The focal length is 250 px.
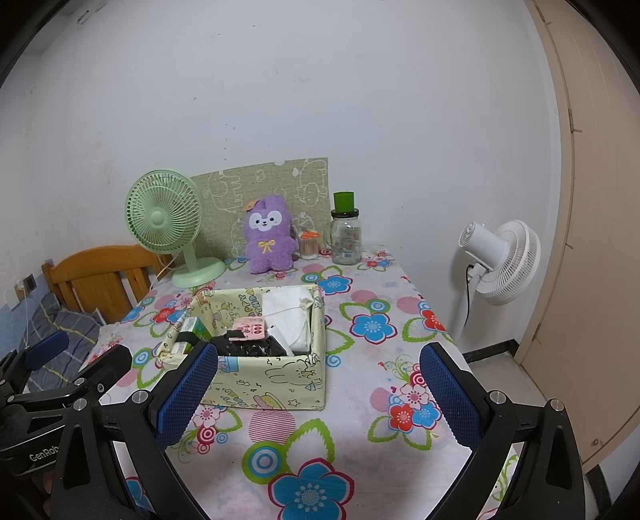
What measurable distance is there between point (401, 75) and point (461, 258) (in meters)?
0.692

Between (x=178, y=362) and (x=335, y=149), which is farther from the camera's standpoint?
(x=335, y=149)

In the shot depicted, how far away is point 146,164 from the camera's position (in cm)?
62.6

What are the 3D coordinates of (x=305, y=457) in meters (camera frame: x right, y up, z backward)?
(-0.014, -0.204, -0.219)

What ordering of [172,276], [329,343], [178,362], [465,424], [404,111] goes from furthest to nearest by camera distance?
[172,276] > [404,111] > [329,343] > [178,362] > [465,424]

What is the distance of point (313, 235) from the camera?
65.7cm

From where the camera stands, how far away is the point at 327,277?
60.6 centimetres

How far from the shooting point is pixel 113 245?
0.719m

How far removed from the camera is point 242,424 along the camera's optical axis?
0.261 meters

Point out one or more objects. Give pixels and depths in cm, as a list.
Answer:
- purple plush toy [267, 236]: 64.4 cm
- white folded cloth [290, 316]: 32.4 cm
- pale yellow cartoon-print box [280, 384]: 24.9 cm
- black crumpled bag [252, 349]: 26.2 cm

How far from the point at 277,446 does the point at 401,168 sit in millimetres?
766

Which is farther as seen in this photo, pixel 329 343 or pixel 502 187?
pixel 502 187

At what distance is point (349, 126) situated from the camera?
63.2 centimetres

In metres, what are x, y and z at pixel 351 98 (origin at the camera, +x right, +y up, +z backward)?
(0.100, 0.520, -0.591)

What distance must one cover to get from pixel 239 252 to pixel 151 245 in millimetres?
310

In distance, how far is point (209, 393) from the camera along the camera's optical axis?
0.863ft

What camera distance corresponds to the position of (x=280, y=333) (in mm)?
310

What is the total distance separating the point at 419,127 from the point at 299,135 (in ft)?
1.241
